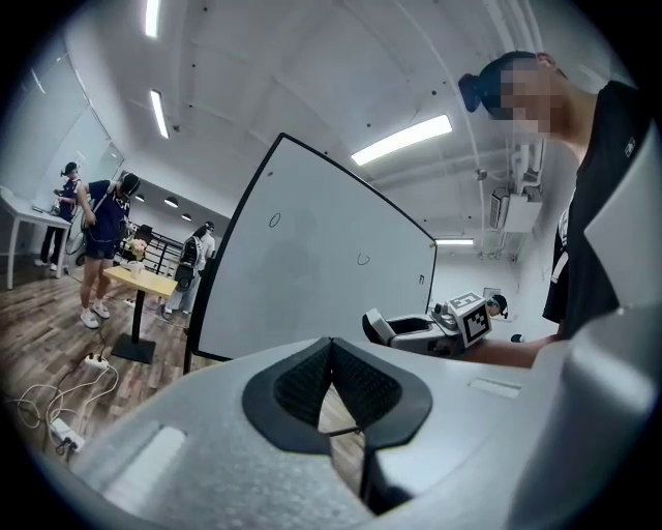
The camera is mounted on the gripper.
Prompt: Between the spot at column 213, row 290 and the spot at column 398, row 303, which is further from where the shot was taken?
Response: spot at column 398, row 303

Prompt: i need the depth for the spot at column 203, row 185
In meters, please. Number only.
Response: 3.19

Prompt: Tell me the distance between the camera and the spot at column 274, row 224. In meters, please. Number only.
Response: 0.57

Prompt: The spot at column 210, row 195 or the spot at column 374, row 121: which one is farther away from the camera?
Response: spot at column 210, row 195

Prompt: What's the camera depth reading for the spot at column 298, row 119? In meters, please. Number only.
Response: 2.42

